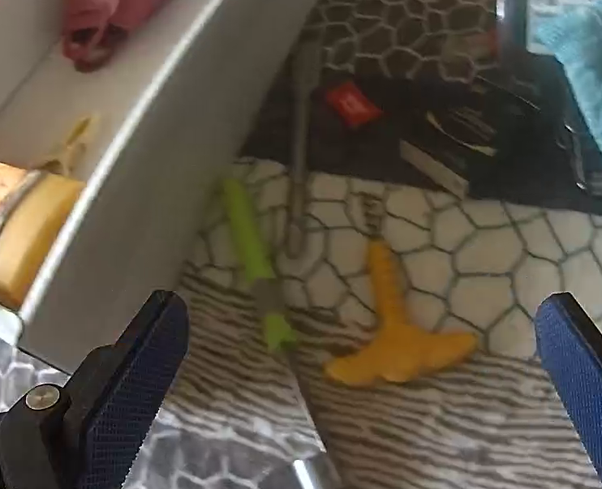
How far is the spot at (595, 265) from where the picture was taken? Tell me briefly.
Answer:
Looks like 24.5 centimeters.
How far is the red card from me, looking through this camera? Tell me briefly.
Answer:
Approximately 34.2 centimeters.
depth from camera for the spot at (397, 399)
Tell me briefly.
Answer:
Around 24.2 centimeters.
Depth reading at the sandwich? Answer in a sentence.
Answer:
The camera can't see the sandwich from here.
